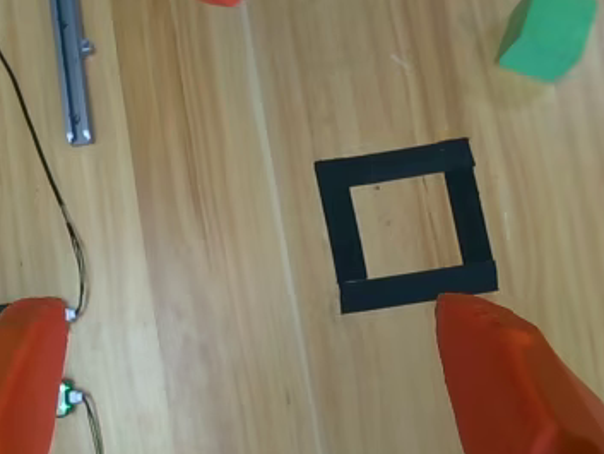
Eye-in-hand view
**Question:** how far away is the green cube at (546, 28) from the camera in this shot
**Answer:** Maybe 43.6 cm.

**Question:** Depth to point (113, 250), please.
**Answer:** About 42.8 cm from the camera.

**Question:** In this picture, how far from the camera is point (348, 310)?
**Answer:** Approximately 43.4 cm.

